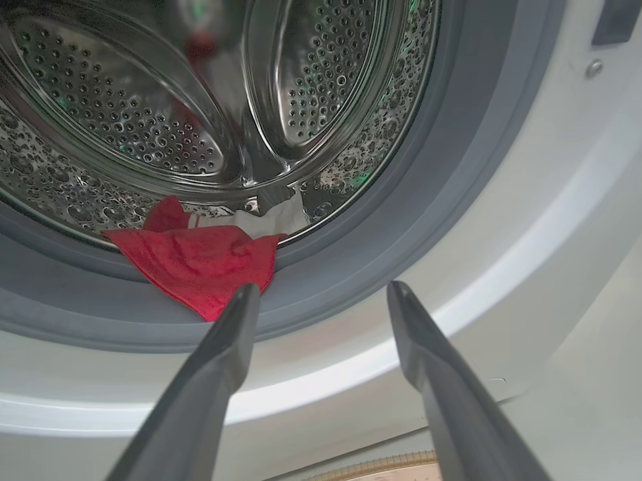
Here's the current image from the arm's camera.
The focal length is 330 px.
> How far is it from the spot at 464,298 over to the spot at 545,426 (centimetres)?
32.5 centimeters
> depth of the spot at 545,426
In centimetres, please.
41.3 centimeters
> Out of the spot at 588,208 and the spot at 516,90, which is closer in?
the spot at 516,90
> Estimate depth: the spot at 477,260. In centimetres, please.
21.9 centimeters
